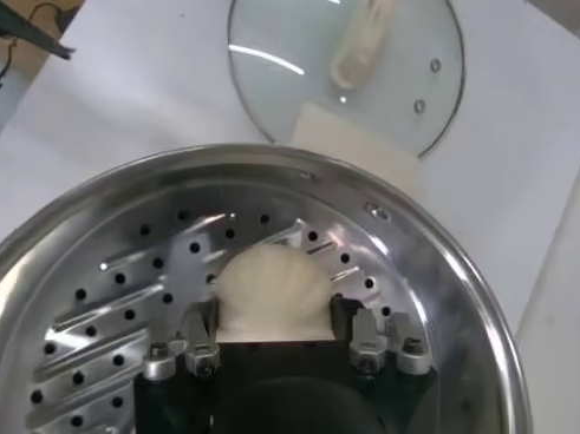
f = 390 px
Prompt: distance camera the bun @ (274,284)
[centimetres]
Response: It's roughly 23 cm from the lens.

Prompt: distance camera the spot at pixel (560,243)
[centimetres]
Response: It's roughly 50 cm from the lens.

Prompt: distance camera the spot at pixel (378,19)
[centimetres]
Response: It's roughly 43 cm from the lens.

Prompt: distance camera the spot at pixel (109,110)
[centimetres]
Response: It's roughly 38 cm from the lens.

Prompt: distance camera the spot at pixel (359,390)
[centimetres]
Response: It's roughly 14 cm from the lens.

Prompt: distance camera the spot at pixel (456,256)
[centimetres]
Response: It's roughly 22 cm from the lens.

